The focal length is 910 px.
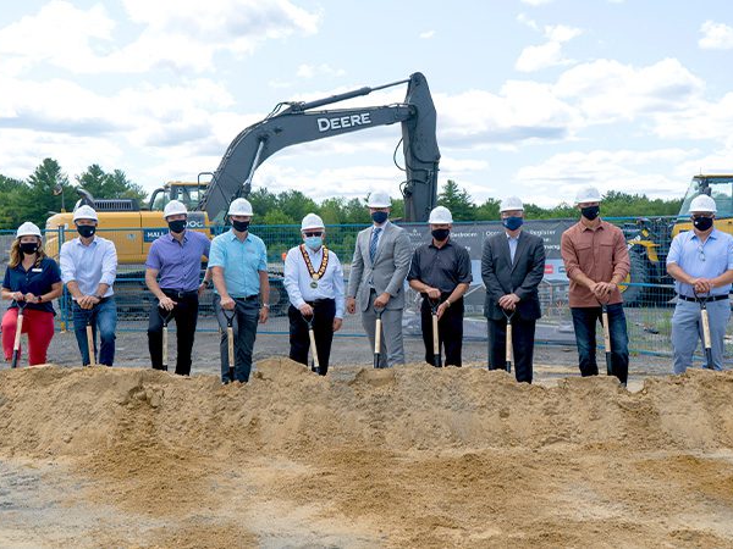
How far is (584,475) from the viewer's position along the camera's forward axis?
6.46m

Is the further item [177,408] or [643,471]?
[177,408]

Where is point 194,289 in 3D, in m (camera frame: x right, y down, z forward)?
(-1.66, 0.15, 8.78)

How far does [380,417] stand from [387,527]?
7.47ft

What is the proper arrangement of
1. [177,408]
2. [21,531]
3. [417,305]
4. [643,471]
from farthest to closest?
[417,305], [177,408], [643,471], [21,531]

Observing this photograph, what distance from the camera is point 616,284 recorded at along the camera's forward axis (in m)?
8.18

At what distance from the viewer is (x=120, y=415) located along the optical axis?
24.6 feet

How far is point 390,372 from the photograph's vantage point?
8.03m

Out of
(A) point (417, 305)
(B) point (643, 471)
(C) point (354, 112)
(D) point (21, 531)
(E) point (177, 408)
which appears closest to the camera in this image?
(D) point (21, 531)

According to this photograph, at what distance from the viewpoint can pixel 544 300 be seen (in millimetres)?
13238

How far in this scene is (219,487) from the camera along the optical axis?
625 cm

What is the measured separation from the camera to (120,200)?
61.5ft

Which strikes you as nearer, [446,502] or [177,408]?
[446,502]

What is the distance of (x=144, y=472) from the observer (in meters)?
6.56

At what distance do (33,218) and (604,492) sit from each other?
5066cm

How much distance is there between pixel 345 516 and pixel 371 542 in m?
0.51

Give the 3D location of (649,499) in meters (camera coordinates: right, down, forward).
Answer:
(1.82, 1.45, 5.83)

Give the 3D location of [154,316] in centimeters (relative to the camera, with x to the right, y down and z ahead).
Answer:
(-203, 40, 869)

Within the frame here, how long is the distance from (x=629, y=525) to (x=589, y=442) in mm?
2038

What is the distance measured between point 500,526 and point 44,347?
5726mm

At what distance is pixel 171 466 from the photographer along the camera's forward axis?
667 cm

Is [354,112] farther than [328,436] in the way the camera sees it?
Yes

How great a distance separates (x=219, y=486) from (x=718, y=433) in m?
4.07
